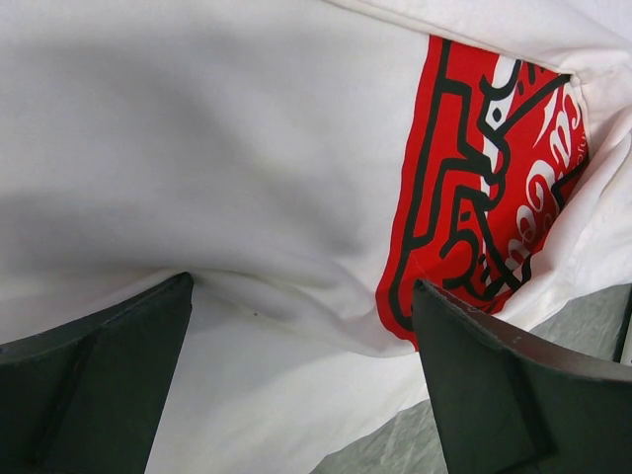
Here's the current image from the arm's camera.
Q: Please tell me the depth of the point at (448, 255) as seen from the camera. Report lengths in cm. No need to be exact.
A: about 24 centimeters
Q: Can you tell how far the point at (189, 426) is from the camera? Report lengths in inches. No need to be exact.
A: about 7 inches
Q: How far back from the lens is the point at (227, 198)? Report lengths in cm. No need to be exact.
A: about 15 centimeters
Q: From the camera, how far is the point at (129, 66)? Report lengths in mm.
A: about 122 millimeters
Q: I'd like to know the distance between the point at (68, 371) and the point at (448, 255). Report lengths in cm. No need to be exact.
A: about 21 centimeters
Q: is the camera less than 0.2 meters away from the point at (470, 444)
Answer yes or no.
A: yes
